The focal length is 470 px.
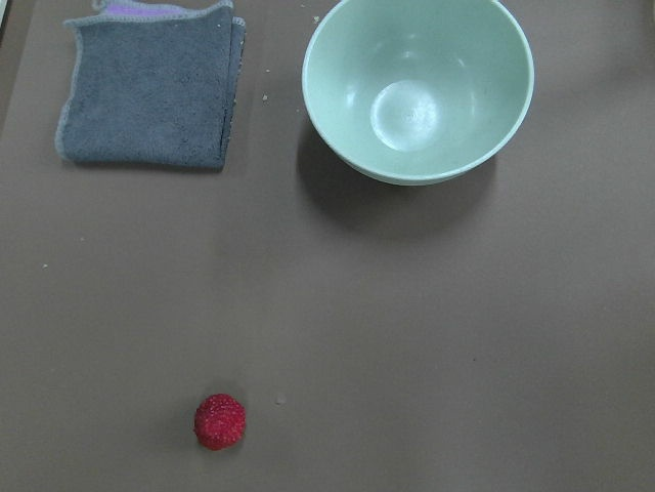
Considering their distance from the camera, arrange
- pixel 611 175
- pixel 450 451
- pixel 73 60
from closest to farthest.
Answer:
pixel 450 451 → pixel 611 175 → pixel 73 60

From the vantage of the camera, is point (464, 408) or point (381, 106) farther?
point (381, 106)

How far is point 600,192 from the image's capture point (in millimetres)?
309

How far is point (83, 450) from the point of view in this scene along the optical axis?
0.30 m

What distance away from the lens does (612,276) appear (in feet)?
0.97

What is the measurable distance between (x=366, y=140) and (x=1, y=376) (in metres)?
0.29

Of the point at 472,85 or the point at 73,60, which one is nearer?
the point at 472,85

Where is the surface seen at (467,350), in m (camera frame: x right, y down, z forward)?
(0.087, 0.066, 0.297)

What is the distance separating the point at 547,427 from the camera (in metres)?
0.28

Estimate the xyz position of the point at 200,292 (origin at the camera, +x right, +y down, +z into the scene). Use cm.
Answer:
(-8.7, 3.3, 32.0)

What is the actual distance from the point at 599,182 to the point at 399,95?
0.14 meters

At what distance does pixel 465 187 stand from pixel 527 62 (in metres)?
0.08

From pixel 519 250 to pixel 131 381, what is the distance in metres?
0.27

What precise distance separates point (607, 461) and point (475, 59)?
258mm

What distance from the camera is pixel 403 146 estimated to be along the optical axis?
1.049 ft

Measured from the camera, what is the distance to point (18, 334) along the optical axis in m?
0.33

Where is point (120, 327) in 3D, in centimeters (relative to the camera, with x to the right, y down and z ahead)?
(-14.1, 5.6, 32.1)

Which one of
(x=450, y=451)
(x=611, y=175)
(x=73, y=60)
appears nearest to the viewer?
(x=450, y=451)

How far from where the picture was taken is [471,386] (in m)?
0.29

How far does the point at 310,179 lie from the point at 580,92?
195 millimetres

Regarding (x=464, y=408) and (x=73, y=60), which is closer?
(x=464, y=408)

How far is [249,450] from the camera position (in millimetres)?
296

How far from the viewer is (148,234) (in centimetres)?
33.2
